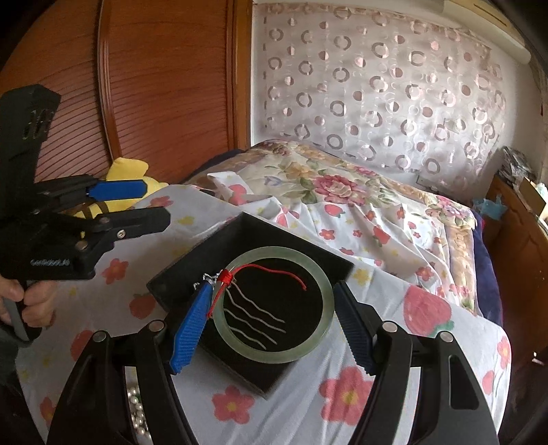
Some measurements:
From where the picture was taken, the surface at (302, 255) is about 12.6 cm away.
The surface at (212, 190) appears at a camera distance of 72.5 cm.
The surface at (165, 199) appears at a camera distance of 34.6 cm.
